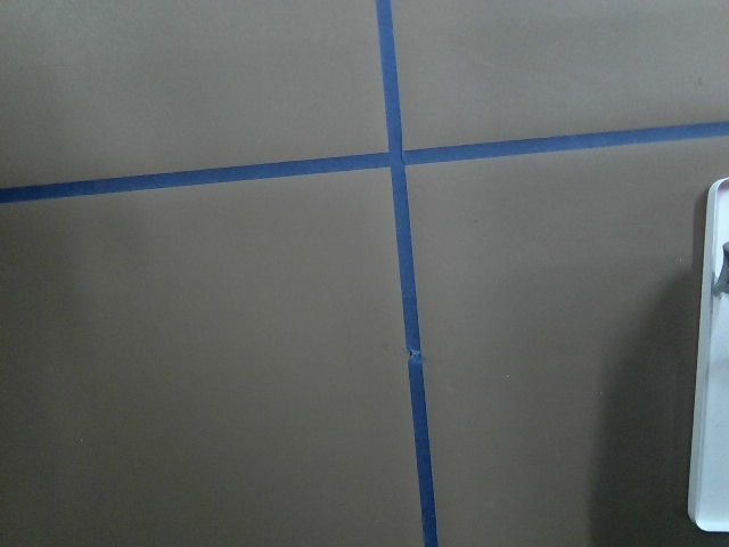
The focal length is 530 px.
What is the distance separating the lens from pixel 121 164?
343 millimetres

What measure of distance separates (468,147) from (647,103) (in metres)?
0.121

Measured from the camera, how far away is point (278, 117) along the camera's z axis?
1.122ft

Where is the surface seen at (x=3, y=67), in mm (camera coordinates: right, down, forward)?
(-231, -134, 337)

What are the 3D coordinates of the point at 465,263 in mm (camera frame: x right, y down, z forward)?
(66, -8, 351)

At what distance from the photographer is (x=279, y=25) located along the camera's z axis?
0.338 m

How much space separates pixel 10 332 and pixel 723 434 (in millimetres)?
485

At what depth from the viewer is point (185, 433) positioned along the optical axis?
1.166ft

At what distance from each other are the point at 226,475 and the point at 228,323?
10.4 cm

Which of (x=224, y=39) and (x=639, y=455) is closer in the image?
(x=224, y=39)

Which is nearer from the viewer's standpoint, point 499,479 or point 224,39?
point 224,39

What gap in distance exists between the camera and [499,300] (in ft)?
1.158

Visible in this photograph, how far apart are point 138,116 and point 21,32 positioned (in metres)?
0.091

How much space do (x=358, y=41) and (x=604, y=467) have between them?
1.077 feet

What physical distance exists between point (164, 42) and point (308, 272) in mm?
173

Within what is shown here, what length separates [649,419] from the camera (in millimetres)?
360

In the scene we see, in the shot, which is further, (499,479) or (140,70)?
(499,479)

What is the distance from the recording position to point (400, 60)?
0.341 m

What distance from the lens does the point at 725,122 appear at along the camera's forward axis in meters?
0.347

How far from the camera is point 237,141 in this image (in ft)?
1.124

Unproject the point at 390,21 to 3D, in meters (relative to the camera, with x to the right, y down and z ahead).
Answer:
(0.016, -0.164, 0.339)
